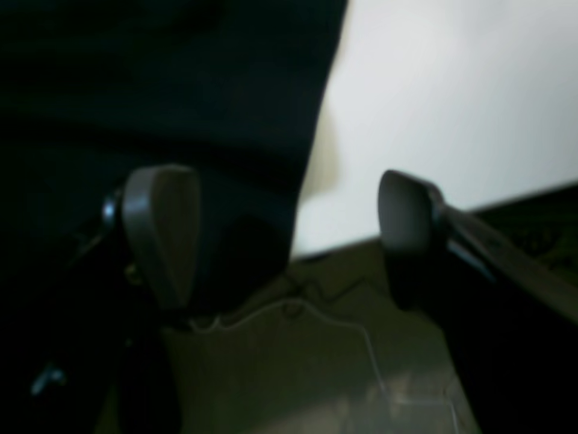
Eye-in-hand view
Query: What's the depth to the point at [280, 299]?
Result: 88.1 cm
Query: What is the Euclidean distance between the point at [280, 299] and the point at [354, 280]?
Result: 22.1 cm
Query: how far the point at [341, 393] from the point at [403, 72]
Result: 92.4 cm
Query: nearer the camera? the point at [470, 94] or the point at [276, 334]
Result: the point at [470, 94]
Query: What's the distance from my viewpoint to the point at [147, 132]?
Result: 13.6 cm
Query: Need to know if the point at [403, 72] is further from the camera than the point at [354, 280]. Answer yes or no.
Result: no
